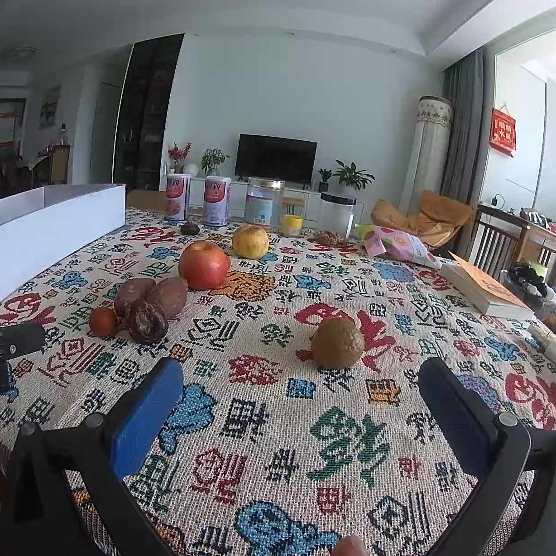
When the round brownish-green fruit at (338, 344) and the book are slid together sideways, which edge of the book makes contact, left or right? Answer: left
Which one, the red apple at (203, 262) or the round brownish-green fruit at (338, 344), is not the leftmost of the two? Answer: the round brownish-green fruit
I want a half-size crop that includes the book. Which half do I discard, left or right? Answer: left
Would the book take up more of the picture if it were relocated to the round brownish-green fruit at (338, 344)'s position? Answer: yes
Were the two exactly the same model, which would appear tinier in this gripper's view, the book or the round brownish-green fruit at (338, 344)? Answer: the book
